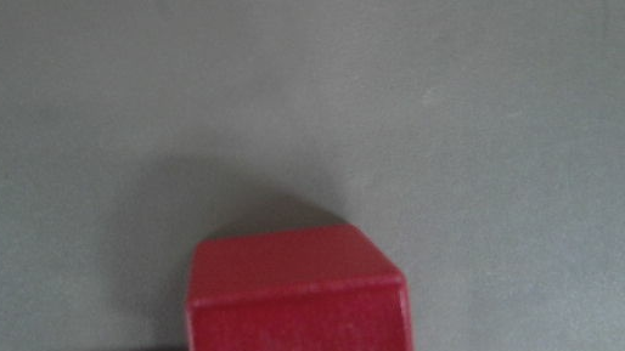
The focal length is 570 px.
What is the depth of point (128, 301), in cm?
17.1
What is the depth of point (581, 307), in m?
0.179
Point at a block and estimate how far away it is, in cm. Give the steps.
Location: (297, 313)
Endpoints: (186, 311), (409, 311)
Span in the image = 409 - 186 = 223 px
Real span: about 4.9 cm
Distance from the camera = focal length * real span / span in the image = 570 * 4.9 / 223 = 12.5 cm
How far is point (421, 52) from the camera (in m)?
0.173
